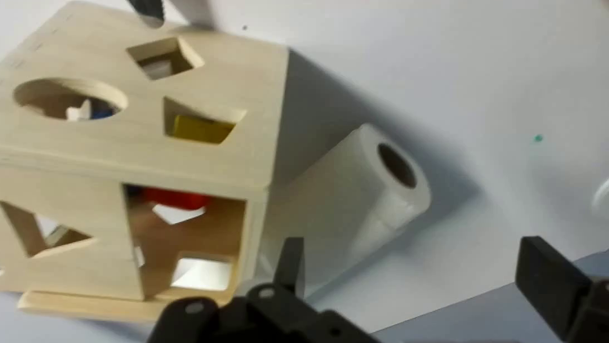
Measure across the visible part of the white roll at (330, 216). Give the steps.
Physical span ≈ 15.2 cm
Opposite edges: (264, 266), (410, 156)
Span in the image = √((410 - 264)² + (266 - 156)²) = 183 px
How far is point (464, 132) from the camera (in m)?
0.342
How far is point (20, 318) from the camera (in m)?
0.540
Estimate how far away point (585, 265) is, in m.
0.469
